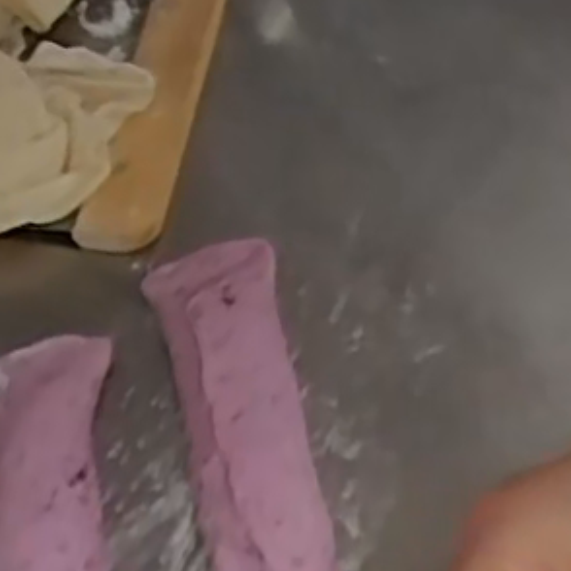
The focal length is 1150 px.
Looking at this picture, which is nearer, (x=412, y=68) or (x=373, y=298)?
(x=373, y=298)

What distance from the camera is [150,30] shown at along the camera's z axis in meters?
0.491

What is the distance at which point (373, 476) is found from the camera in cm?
40.1

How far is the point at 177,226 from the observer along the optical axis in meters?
0.467

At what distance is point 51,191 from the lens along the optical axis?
432mm

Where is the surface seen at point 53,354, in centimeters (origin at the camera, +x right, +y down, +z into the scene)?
(-7.9, 2.3, 40.7)

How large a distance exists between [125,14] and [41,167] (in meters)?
0.108

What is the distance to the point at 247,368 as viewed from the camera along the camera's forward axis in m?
0.392

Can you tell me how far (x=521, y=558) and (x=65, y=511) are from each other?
0.143 meters

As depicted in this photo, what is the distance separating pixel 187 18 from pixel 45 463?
21.1 centimetres

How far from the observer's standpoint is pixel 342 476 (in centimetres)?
40.0

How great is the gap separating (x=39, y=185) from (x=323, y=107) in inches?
5.01

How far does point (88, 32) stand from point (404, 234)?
16.4 centimetres

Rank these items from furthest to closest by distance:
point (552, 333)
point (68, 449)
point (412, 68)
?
point (412, 68) → point (552, 333) → point (68, 449)

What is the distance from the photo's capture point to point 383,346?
429 millimetres

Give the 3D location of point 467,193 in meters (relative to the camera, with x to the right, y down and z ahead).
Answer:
(0.074, -0.037, 0.464)

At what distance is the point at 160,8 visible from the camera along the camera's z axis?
49.4 centimetres

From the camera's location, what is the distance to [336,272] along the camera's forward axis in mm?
449

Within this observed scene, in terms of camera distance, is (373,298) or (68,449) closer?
(68,449)

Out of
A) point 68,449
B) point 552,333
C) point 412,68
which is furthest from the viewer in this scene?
point 412,68

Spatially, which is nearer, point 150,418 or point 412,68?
point 150,418

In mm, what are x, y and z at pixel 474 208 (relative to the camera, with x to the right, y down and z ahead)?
(76, -31, 460)

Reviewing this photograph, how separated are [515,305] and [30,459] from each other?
0.186m
